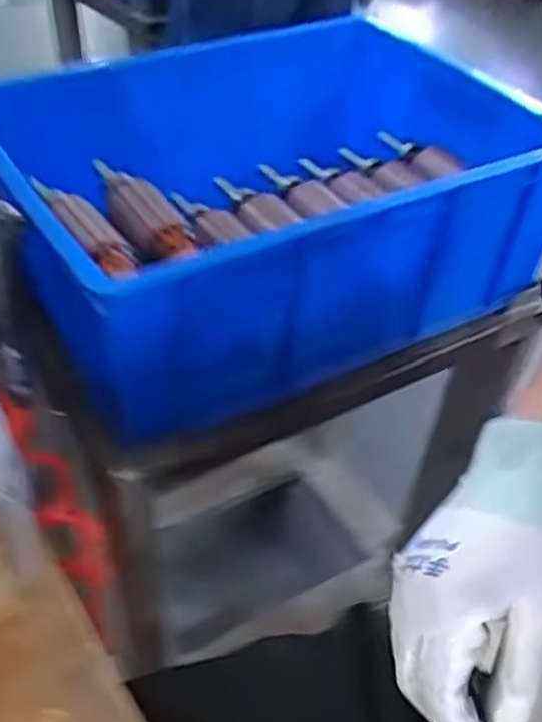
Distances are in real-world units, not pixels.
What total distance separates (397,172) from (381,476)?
64.4cm

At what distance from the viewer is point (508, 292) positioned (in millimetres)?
731

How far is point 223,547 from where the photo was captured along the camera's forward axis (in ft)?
4.058

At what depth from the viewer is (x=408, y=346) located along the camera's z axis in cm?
70.4

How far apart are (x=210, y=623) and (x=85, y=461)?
0.672 meters

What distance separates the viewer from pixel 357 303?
627 mm

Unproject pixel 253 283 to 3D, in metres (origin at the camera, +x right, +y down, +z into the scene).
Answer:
(-0.012, -0.055, 0.533)

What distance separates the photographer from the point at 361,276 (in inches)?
23.60

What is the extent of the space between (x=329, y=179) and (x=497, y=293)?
0.664 ft

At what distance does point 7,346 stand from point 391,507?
0.852 meters

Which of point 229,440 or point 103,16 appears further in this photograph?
point 103,16

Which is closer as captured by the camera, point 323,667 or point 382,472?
point 323,667

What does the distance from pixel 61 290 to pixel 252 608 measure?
83.2 centimetres

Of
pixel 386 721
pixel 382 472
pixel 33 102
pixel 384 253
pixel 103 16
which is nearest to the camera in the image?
pixel 386 721

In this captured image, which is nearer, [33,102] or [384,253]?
[384,253]

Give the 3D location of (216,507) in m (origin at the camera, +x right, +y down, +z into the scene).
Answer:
(-0.097, 0.264, 1.266)

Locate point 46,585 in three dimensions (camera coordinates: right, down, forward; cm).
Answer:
(-13.6, 13.6, 42.1)

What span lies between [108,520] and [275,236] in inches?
12.56

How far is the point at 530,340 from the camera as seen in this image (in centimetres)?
79.7

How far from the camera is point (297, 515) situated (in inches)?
49.41

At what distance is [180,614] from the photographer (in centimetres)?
116.6

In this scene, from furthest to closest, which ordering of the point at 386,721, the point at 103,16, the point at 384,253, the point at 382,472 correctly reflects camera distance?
the point at 382,472
the point at 103,16
the point at 384,253
the point at 386,721

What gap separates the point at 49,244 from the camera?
50.2 centimetres
